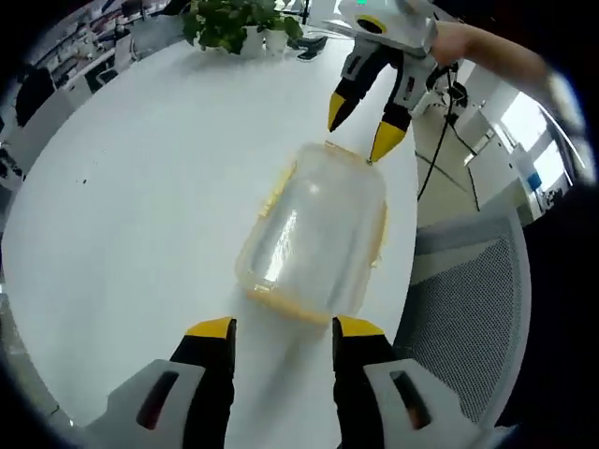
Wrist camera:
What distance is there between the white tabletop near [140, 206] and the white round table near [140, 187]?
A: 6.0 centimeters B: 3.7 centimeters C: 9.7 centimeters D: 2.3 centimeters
B
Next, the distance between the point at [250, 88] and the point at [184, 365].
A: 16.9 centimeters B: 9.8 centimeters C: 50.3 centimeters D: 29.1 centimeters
C
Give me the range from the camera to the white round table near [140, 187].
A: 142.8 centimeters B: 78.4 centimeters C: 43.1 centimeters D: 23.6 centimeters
D
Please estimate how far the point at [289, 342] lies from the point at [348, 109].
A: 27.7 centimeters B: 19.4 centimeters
A
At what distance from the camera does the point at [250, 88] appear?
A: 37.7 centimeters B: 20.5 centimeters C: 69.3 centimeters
A
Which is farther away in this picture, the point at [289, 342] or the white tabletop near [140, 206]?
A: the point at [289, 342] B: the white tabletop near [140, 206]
B
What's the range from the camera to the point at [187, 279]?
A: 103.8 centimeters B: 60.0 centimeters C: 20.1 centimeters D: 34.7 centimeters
C
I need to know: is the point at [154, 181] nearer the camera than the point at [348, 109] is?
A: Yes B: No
B
